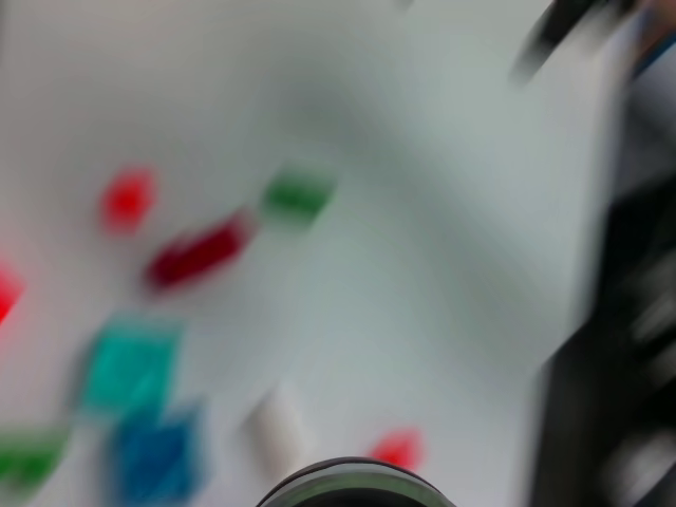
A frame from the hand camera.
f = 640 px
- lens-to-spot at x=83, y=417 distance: 25.1 cm
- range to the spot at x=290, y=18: 41.2 cm
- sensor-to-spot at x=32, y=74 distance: 31.2 cm
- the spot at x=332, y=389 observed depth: 30.6 cm
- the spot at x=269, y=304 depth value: 31.3 cm
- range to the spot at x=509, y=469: 33.2 cm
